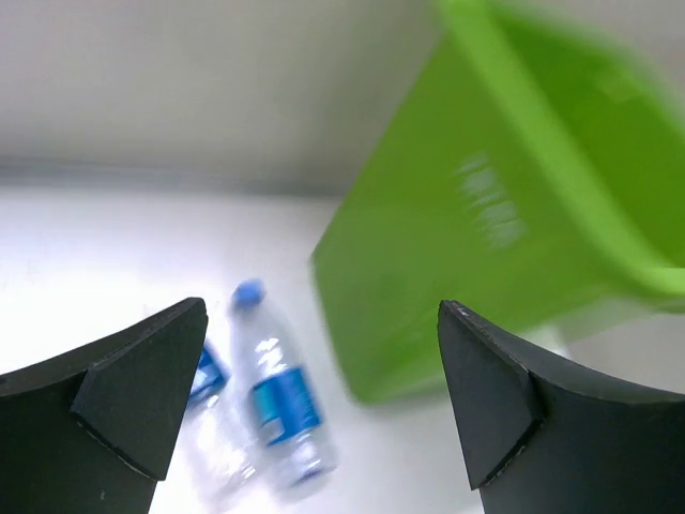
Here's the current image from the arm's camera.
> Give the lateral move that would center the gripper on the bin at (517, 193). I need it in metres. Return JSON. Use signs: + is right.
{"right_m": 0.127}
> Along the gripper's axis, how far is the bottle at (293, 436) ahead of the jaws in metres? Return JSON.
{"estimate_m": 0.047}
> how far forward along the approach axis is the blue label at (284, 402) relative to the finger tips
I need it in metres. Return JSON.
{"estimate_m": 0.079}
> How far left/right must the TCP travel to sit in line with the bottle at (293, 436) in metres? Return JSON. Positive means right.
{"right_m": -0.035}
